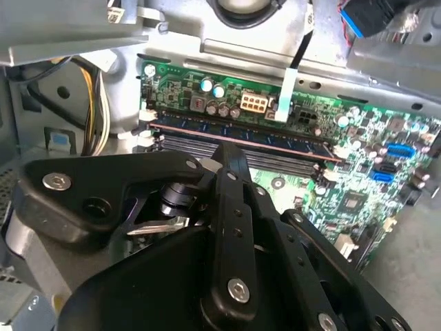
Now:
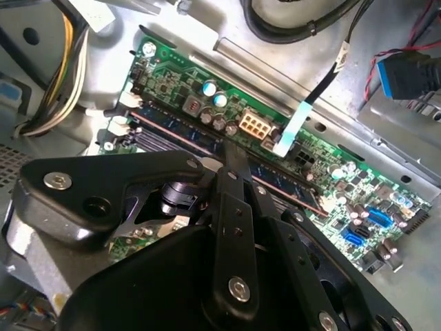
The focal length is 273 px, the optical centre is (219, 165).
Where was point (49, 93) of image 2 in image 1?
[87, 131]
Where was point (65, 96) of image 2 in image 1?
[99, 129]
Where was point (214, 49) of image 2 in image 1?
[201, 51]
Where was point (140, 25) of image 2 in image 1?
[137, 54]
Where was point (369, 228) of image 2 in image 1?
[395, 163]
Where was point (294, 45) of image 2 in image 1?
[266, 23]
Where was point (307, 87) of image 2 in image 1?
[291, 54]
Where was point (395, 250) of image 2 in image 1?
[428, 176]
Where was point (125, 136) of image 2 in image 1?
[153, 146]
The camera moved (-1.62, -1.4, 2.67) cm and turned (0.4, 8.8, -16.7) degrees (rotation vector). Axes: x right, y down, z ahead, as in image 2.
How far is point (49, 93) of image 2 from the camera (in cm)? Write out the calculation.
Match in image 1: (87, 131)
Lens distortion: small
Without the rotation = (87, 131) rotated by (-0.4, -8.8, 16.7) degrees = (49, 84)
Shift in y = 84 − 93 = -9 px, too small to triangulate
Estimated depth ≈ 17.4 cm
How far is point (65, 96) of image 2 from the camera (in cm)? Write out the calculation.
Match in image 1: (99, 129)
Lens distortion: small
Without the rotation = (99, 129) rotated by (-0.4, -8.8, 16.7) degrees = (63, 86)
Shift in y = 86 − 96 = -10 px
Pixels from centre = 86 − 165 = -79 px
Depth = (focal length × move down − pixels from centre × move ahead) ÷ shift = (273 × (-1.4) − (-79) × 2.67) ÷ (-10) = (-382.2 − (-210.93)) ÷ (-10) = -171.27 ÷ (-10) = 17.1 cm
